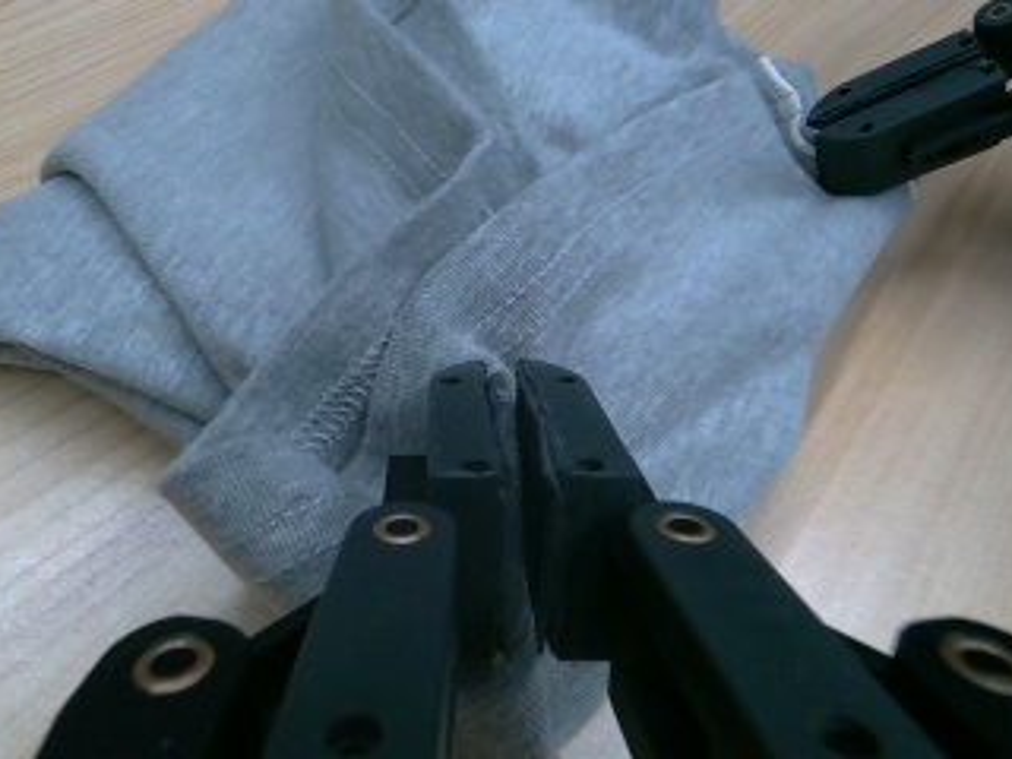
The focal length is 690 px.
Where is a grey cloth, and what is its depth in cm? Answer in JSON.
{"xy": [393, 188], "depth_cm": 14.7}
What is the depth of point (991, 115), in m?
0.164
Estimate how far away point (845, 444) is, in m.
0.169
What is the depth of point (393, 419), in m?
0.112
